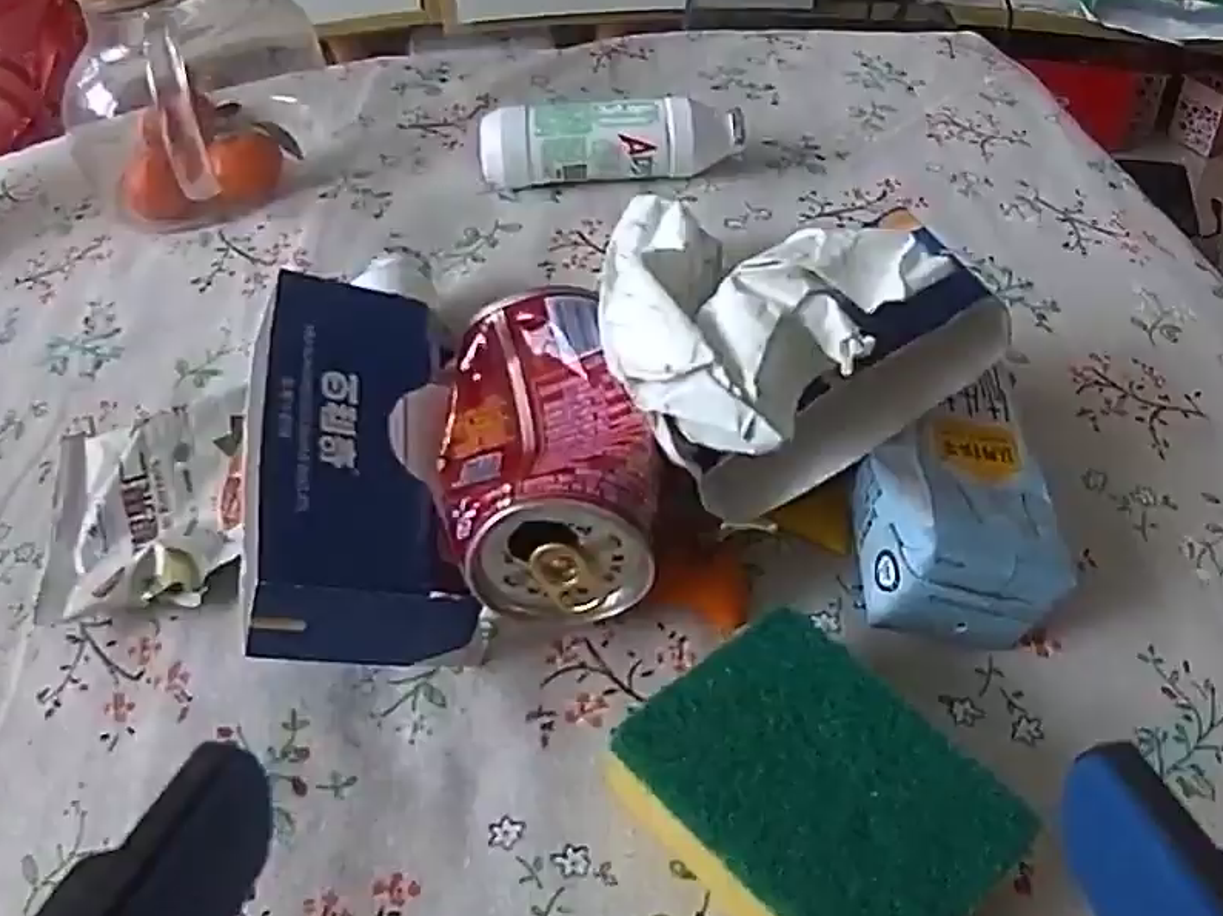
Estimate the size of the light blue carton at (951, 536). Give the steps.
True size ≈ 6.5 cm
Opposite edges: (912, 426), (990, 647)
Size in pixels = sqrt((990 - 912)^2 + (647 - 426)^2) = 234 px
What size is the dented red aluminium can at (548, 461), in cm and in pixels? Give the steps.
True size ≈ 9.2 cm
Opposite edges: (541, 616), (558, 287)
Size in pixels = sqrt((558 - 541)^2 + (616 - 287)^2) = 329 px
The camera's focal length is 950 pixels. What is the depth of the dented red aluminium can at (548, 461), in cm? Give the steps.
Distance from the camera = focal length * true size / size in pixels = 950 * 9.2 / 329 = 26.6 cm
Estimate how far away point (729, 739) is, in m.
0.209
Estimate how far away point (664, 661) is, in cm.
25.6
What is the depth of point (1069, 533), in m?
0.283
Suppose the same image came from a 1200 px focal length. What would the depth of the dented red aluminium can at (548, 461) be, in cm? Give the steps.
Distance from the camera = focal length * true size / size in pixels = 1200 * 9.2 / 329 = 33.6 cm
